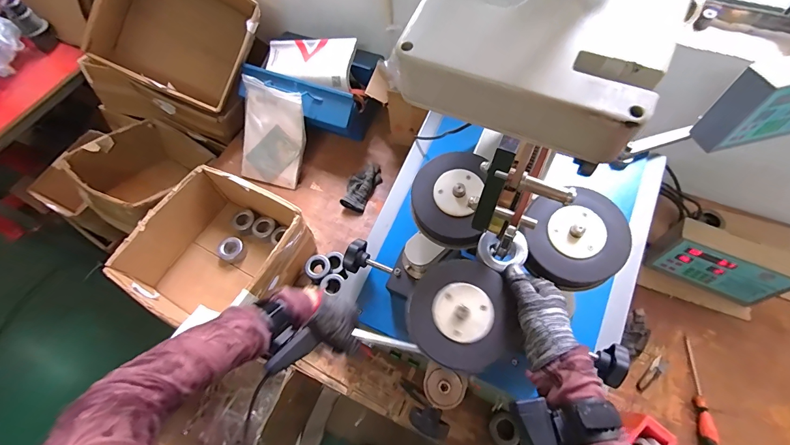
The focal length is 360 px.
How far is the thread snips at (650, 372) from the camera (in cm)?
78.5
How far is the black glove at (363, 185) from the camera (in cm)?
103.7
